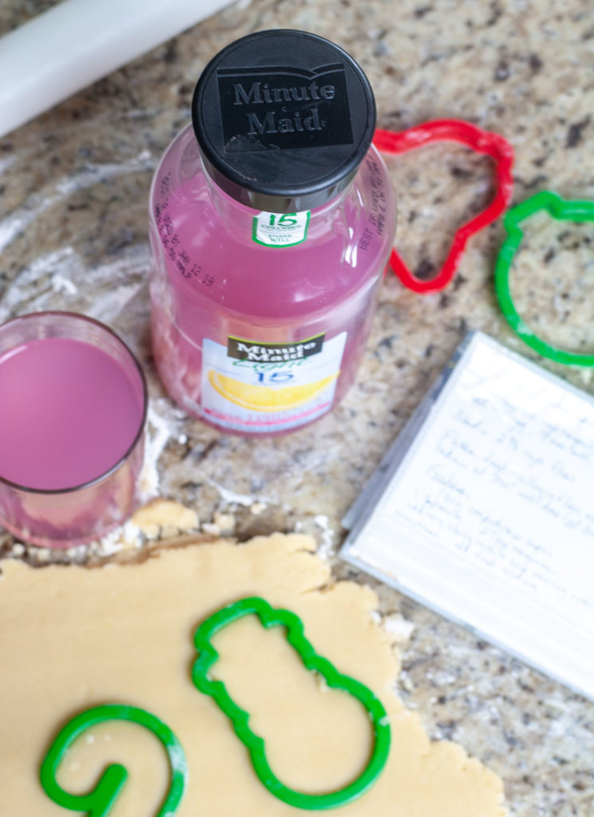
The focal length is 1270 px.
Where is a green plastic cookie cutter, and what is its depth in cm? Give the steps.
Position in the image: (310, 665)
Edges: (215, 613), (363, 791)
Span in the image = √((363 - 215)² + (791 - 613)²) = 231 px
Physical span ≈ 10.5 cm
Depth = focal length · physical span / span in the image = 1270 · 10.5 / 231 = 57.7 cm
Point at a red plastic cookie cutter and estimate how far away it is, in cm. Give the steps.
Position in the image: (483, 217)
Edges: (437, 291), (460, 120)
Span in the image = √((460 - 437)² + (291 - 120)²) = 173 px
Physical span ≈ 8.8 cm
Depth = focal length · physical span / span in the image = 1270 · 8.8 / 173 = 64.6 cm
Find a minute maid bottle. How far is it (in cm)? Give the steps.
Position in the image: (268, 235)
Edges: (245, 435), (294, 33)
Span in the image = √((294 - 245)² + (435 - 33)²) = 405 px
Physical span ≈ 16.2 cm
Depth = focal length · physical span / span in the image = 1270 · 16.2 / 405 = 50.8 cm
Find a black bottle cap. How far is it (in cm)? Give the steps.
Position in the image: (283, 120)
Edges: (272, 30), (293, 211)
Span in the image = √((293 - 272)² + (211 - 30)²) = 182 px
Physical span ≈ 6.8 cm
Depth = focal length · physical span / span in the image = 1270 · 6.8 / 182 = 47.5 cm
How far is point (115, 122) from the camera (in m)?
0.640
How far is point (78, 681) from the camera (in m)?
0.570
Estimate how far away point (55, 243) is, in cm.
62.4
